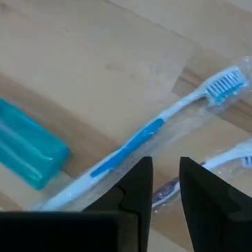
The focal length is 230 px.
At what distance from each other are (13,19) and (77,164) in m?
0.13

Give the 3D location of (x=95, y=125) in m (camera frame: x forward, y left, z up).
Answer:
(0.166, 0.021, 0.000)

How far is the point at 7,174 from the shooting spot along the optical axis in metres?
0.17

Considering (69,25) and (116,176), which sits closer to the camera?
(116,176)

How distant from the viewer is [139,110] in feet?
0.54

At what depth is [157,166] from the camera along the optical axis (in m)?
0.15

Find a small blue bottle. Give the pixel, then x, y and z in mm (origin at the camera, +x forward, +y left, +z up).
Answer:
(12,137), at (157, 75, -7)

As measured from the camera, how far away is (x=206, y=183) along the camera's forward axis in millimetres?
74

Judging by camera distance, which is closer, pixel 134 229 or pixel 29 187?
pixel 134 229

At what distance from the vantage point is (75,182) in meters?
0.16

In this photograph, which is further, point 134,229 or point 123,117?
point 123,117

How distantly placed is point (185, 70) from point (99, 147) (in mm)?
84

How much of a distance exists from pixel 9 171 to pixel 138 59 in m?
0.12

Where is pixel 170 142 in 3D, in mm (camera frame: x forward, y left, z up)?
(156, -31, -11)

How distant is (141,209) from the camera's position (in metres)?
0.06

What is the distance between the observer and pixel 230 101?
0.15 metres

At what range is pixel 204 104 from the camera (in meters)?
0.16

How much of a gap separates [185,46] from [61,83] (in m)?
0.10
